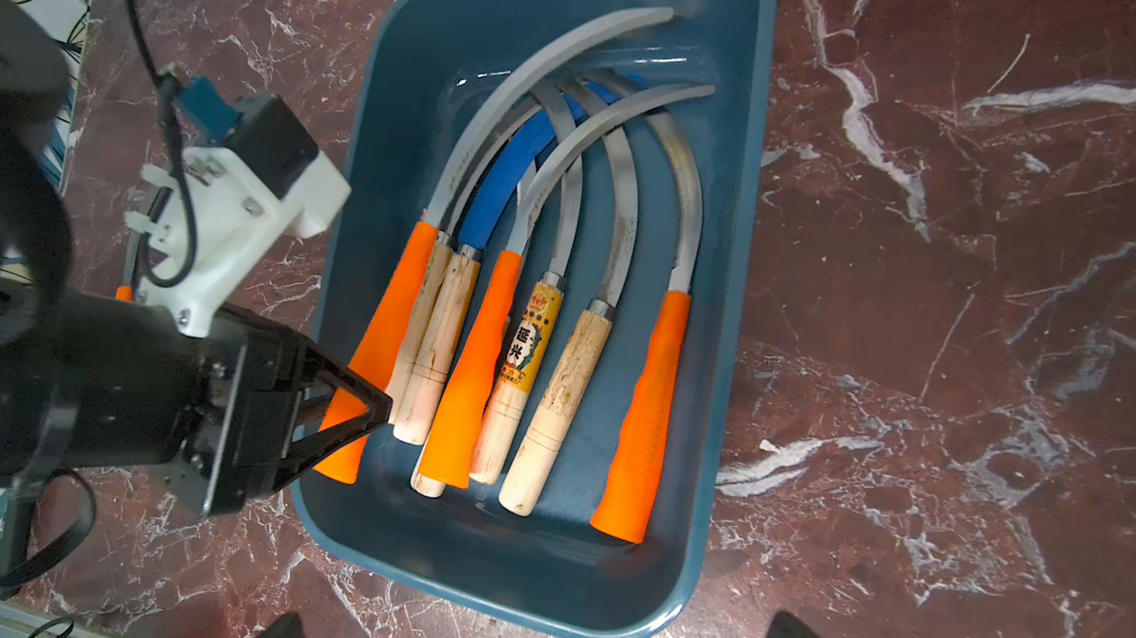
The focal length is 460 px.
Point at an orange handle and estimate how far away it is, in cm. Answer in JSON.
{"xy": [622, 515], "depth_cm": 27.2}
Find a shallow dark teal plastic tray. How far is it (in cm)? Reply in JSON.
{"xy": [536, 569], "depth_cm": 28.0}
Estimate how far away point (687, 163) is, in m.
0.300
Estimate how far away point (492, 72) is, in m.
0.352
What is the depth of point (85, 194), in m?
0.526
